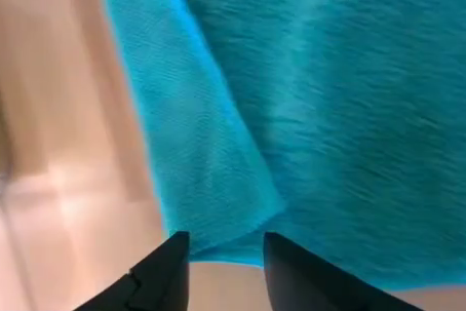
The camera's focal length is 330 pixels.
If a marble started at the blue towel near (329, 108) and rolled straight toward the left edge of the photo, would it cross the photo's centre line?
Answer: yes
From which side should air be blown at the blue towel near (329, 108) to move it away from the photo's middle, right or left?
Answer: left
